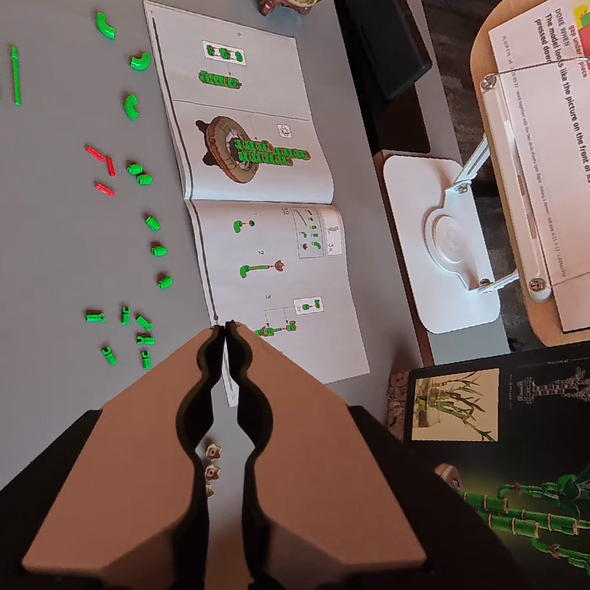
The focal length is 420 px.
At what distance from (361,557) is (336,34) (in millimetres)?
629

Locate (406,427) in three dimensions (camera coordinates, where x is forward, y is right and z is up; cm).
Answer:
(43.5, 11.3, -13.8)

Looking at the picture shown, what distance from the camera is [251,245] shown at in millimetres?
417

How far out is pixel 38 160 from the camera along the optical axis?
0.326m

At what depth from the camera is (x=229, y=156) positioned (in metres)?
0.426

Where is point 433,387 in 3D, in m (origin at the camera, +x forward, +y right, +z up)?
(0.431, 0.134, -0.096)

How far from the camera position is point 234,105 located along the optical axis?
1.500ft

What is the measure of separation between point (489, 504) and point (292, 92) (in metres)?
0.454

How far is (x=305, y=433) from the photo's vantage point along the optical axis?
8.7 cm

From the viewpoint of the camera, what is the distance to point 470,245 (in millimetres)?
615

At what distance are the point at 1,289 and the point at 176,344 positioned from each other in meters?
0.138

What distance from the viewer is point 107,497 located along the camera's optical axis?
0.065m

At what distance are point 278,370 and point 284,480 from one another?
3.7 centimetres

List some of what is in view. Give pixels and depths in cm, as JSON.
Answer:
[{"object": "open instruction booklet", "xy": [251, 171], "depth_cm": 43.5}, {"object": "black set box", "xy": [574, 463], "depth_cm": 31.6}]

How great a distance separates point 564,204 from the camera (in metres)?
0.422
